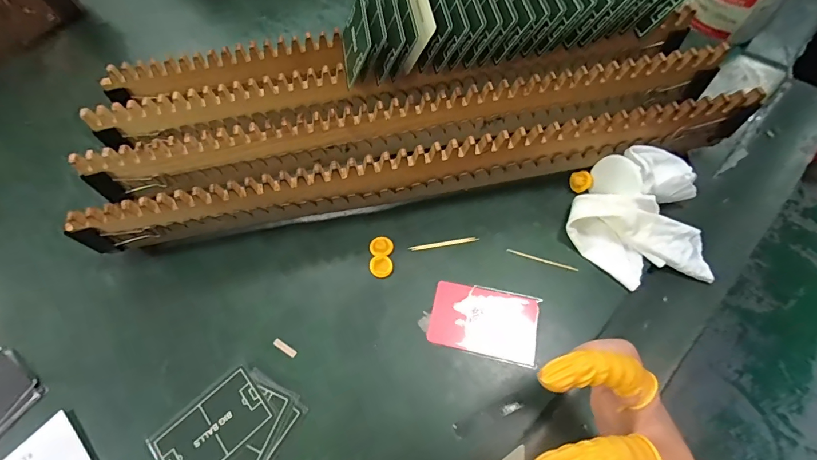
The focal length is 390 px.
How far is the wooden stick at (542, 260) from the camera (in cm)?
34.7
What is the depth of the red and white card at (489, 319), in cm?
32.3
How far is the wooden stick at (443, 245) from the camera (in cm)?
35.6
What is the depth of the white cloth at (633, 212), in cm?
33.6
